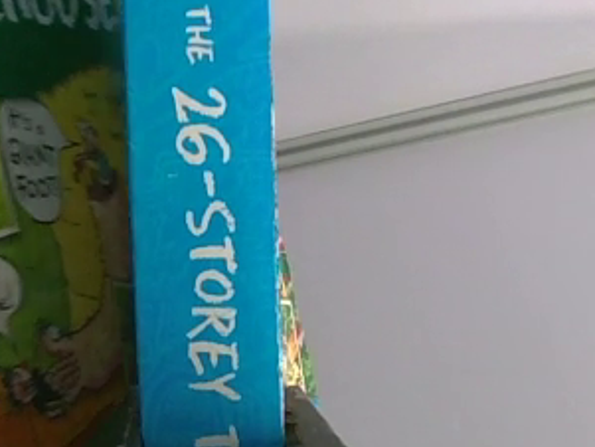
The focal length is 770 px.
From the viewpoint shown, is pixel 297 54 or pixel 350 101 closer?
pixel 297 54

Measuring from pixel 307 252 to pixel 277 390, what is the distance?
817 mm

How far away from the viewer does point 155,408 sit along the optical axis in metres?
0.106

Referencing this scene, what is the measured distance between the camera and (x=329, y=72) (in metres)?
0.769

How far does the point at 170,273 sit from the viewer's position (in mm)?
106

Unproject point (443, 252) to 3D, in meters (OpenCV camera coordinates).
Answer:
(0.165, 0.034, 0.890)

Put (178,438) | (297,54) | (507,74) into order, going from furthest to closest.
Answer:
1. (507,74)
2. (297,54)
3. (178,438)

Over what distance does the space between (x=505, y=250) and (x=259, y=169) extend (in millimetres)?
805

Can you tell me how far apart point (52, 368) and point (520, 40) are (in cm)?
70.4

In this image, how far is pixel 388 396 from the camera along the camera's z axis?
877mm

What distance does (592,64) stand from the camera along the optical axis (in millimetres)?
856

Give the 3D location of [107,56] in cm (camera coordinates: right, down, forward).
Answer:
(-4.4, -3.8, 17.8)

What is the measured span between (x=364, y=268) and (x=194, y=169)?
0.807 m

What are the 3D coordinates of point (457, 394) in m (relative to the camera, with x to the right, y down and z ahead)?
(0.178, 0.192, 0.862)

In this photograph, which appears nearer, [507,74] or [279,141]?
[507,74]

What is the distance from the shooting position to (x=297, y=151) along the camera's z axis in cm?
93.5

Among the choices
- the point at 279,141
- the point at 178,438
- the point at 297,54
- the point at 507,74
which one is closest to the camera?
the point at 178,438

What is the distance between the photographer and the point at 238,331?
0.349 ft

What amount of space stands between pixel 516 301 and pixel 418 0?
370 millimetres

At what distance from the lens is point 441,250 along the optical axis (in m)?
0.891

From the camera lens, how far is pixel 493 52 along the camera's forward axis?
782mm

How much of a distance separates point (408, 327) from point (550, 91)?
0.301 metres

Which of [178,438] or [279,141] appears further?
[279,141]
